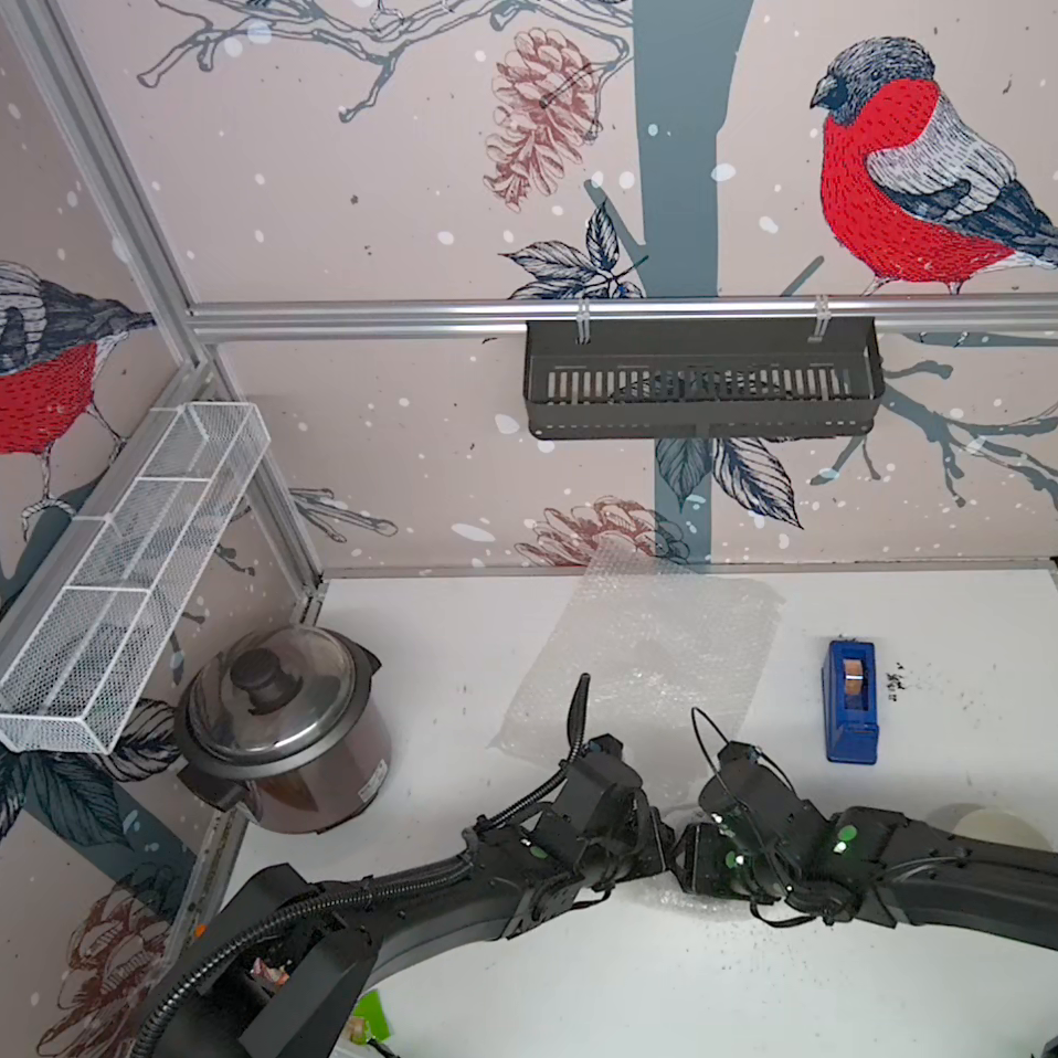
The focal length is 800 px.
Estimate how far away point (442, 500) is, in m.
1.18
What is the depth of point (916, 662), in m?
1.13
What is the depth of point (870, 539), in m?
1.25
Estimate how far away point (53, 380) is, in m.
0.78
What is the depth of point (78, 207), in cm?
80.9
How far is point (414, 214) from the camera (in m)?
0.89
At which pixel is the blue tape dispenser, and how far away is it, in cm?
(848, 670), 102.5 cm
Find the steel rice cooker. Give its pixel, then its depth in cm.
(287, 720), 85.8 cm
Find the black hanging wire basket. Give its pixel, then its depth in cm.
(611, 384), 108.6 cm
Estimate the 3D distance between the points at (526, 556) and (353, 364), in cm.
37.7
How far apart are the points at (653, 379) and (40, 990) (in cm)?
94.5
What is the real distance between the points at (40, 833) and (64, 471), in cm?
34.9
